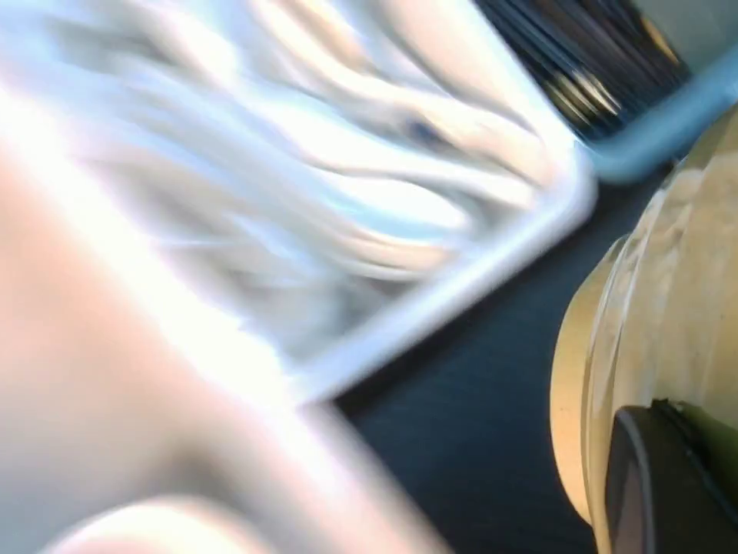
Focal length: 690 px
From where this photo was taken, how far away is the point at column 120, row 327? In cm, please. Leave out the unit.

39.6

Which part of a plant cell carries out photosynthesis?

Photosynthesis takes place in the chloroplasts.

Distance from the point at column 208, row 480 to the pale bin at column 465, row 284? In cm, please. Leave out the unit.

16.7

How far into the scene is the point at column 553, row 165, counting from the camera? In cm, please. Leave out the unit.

38.5

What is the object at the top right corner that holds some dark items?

A blue container

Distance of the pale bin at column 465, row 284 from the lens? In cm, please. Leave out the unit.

37.9

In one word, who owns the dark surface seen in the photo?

Unknown

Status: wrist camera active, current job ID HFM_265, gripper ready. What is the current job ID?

The current job ID is HFM_265.

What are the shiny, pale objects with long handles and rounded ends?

Spoons

